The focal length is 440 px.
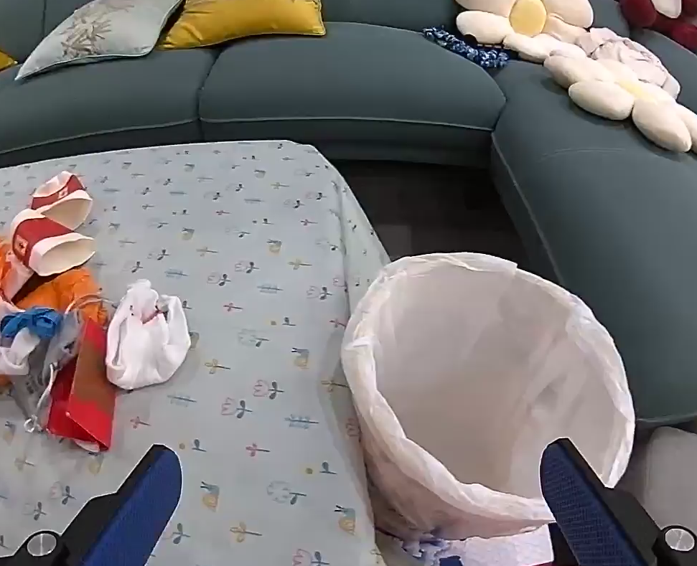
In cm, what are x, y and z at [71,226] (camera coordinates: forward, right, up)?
(44.6, -32.3, 7.3)

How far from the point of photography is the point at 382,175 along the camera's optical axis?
1.32 m

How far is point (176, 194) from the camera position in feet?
1.66

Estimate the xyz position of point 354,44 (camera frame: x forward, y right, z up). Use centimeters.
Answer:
(99.7, 1.1, 59.4)

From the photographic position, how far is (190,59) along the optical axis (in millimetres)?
957

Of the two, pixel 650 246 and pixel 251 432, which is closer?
pixel 251 432

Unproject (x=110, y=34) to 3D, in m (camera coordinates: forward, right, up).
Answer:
(0.903, -0.614, 0.657)

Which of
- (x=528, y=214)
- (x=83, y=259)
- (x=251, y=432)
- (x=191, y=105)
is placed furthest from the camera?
(x=191, y=105)

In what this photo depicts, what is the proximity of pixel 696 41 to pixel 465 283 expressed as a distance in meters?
1.76

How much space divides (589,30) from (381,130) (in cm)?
97.1

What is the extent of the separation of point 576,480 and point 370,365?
25.0cm

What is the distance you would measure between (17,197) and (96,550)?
2.085 ft

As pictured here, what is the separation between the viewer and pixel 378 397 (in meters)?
0.30

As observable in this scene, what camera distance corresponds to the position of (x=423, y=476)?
10.59 inches

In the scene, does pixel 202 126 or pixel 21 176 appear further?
pixel 202 126

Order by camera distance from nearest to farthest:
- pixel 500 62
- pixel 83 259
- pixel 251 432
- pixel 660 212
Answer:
pixel 251 432, pixel 83 259, pixel 660 212, pixel 500 62

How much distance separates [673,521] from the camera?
42.8 centimetres

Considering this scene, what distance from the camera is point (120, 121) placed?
0.88m

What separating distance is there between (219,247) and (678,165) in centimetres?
94.6

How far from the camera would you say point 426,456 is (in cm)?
27.3

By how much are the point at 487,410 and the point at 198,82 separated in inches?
35.29

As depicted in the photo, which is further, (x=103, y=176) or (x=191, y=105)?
(x=191, y=105)

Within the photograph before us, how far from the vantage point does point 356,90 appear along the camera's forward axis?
924mm
